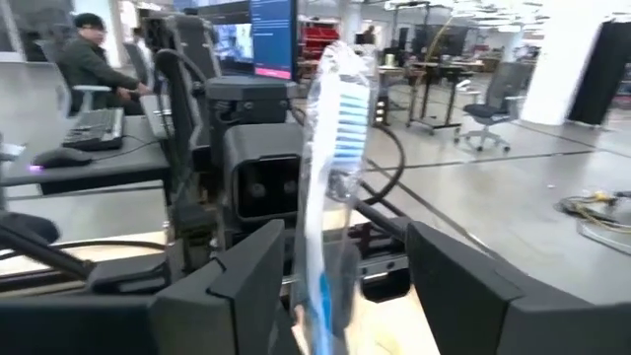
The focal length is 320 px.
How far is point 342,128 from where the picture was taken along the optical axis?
0.355 feet

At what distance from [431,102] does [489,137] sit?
1.262m

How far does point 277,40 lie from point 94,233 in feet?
6.457

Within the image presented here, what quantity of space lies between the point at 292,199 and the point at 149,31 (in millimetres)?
338

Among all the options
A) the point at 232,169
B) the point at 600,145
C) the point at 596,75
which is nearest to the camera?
the point at 232,169

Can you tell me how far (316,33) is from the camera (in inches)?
239.74

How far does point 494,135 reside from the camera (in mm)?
4221

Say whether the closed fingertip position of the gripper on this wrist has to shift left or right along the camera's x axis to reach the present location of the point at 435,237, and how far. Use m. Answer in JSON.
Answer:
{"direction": "right", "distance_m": 0.023}

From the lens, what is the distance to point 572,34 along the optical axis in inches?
181.73

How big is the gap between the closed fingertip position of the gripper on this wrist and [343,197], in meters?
0.013

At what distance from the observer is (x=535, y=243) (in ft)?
7.332

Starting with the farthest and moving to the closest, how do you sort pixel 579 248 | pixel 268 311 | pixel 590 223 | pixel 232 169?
pixel 590 223 > pixel 579 248 > pixel 232 169 > pixel 268 311

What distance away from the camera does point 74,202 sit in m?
2.402

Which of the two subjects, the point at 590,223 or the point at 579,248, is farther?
the point at 590,223

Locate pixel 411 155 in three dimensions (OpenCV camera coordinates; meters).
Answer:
(1.120, -0.265, 3.740)

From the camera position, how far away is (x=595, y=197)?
287.6cm

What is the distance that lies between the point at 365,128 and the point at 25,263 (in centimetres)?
69.6

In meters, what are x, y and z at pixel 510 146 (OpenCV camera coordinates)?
(2.562, -0.416, 4.196)

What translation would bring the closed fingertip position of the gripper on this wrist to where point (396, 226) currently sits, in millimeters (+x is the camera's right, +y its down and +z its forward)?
(37, 10, 80)

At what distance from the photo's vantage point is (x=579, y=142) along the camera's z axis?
455.7cm

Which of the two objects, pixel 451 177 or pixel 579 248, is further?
pixel 451 177

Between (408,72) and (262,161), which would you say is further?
(408,72)

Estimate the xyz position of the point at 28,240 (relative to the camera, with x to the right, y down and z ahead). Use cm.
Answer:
(-40.2, 8.7, 44.6)

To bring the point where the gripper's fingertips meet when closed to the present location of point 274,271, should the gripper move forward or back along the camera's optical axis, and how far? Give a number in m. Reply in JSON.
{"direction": "back", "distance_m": 0.018}

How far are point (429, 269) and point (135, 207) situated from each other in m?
2.686

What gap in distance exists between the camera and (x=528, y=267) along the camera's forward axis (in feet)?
6.492

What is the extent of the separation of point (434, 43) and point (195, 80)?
4567 millimetres
